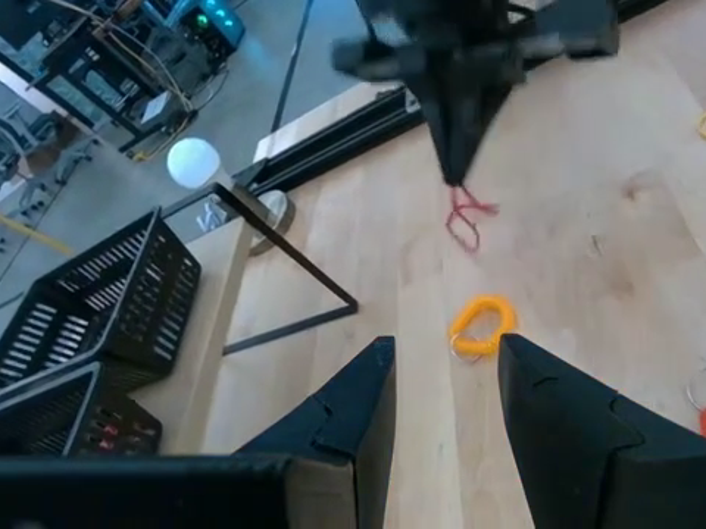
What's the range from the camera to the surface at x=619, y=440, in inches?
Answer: 2.3 inches.
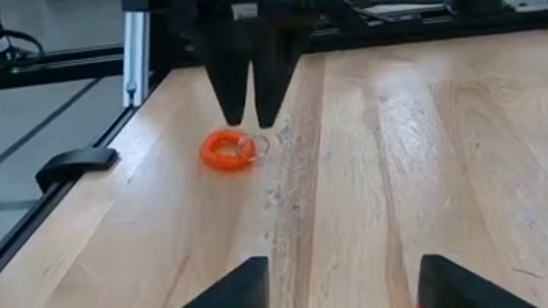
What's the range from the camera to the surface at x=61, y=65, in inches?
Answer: 24.2 inches.
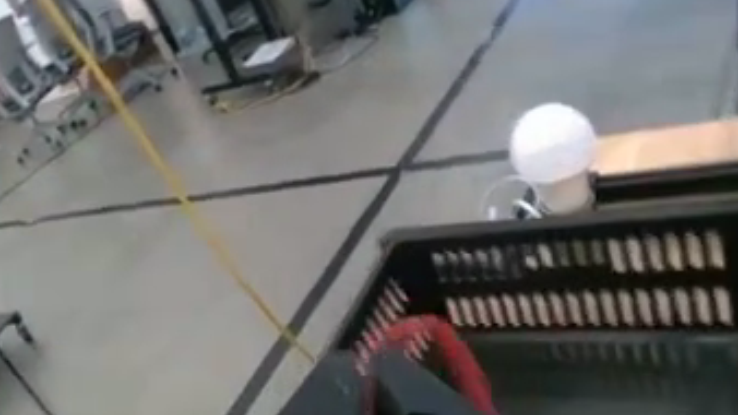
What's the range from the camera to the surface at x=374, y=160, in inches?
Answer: 120.3 inches.
